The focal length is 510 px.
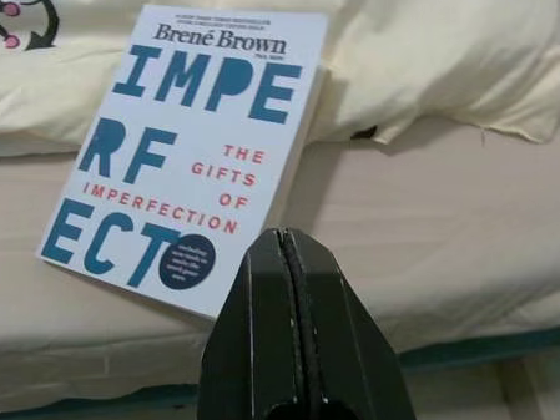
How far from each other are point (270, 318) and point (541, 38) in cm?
37.8

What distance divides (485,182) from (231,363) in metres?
0.346

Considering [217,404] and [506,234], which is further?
[506,234]

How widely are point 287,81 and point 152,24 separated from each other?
0.359ft

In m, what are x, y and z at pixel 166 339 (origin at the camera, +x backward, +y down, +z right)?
(-0.306, 0.078, -0.069)

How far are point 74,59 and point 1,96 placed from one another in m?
0.053

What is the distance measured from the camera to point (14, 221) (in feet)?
1.018

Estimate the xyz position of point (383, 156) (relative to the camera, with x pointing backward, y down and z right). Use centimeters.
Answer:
(-36.9, -3.9, 7.4)

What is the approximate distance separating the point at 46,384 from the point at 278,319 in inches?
12.53

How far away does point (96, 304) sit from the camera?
0.986 ft

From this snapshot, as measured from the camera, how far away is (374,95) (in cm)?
33.9

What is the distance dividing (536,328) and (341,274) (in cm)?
37.9

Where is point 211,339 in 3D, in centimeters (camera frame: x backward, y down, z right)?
(-7.8, 2.0, -1.1)

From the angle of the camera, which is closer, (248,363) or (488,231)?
(248,363)

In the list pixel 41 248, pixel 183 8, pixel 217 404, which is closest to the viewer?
pixel 217 404

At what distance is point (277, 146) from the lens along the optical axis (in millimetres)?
292

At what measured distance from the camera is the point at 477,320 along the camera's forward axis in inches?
15.21

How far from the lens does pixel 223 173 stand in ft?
0.956

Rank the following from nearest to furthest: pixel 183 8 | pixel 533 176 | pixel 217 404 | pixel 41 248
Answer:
pixel 217 404 < pixel 41 248 < pixel 183 8 < pixel 533 176

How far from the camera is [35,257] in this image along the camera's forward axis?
304mm

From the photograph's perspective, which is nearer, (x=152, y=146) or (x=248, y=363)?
(x=248, y=363)

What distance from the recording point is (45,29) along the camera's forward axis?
13.13 inches

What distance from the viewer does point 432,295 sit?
13.78 inches
